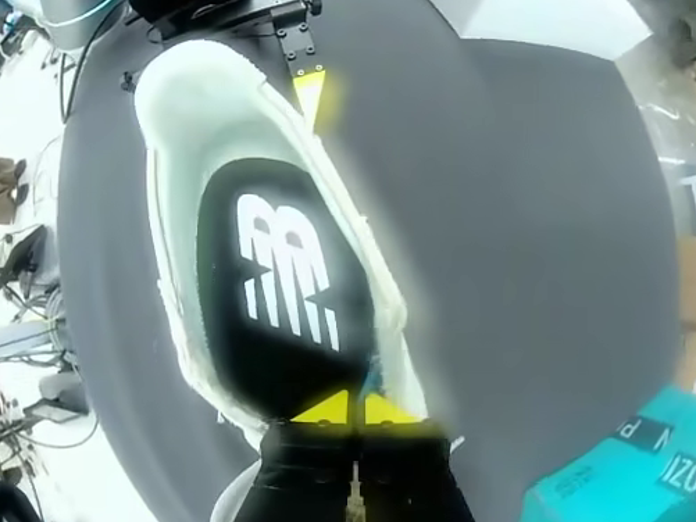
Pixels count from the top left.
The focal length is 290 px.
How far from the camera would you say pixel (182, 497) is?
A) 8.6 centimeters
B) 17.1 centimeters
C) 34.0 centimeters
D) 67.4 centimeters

B

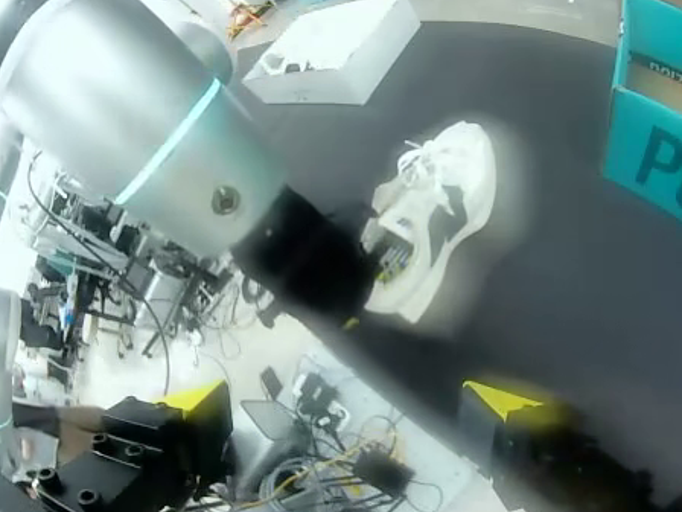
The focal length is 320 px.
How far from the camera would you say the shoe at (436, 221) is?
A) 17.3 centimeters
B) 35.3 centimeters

B

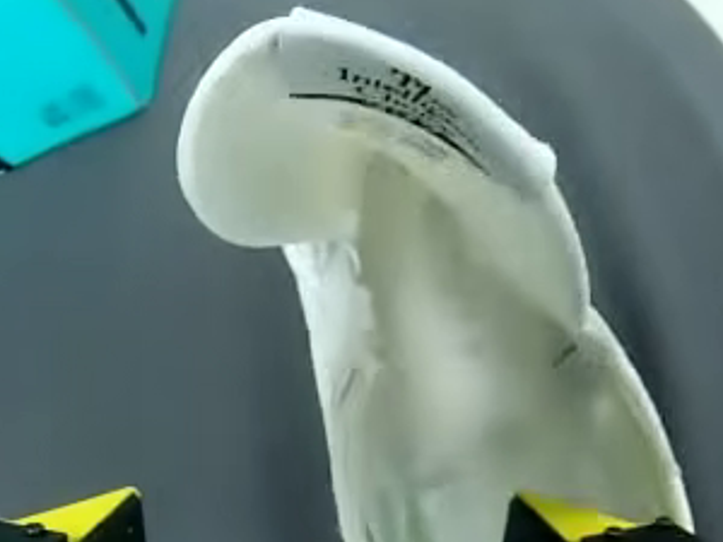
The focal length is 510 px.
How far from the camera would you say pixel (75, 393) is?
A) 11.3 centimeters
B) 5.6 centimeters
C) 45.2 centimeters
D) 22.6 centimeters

D

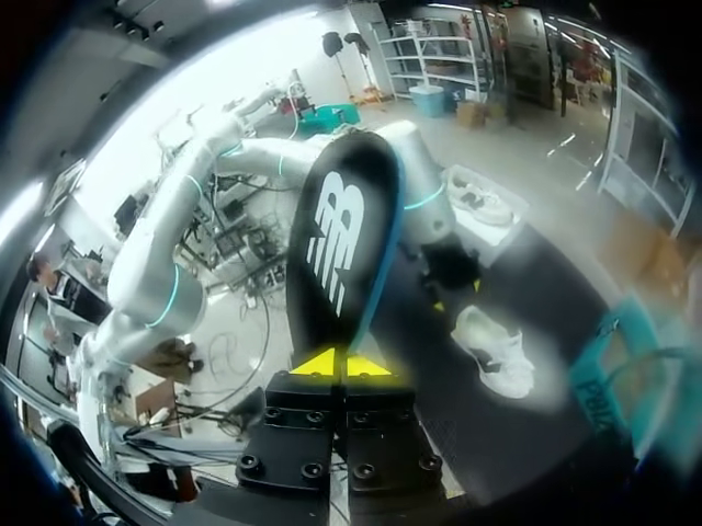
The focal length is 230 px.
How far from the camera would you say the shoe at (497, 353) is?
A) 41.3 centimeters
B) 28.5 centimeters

A

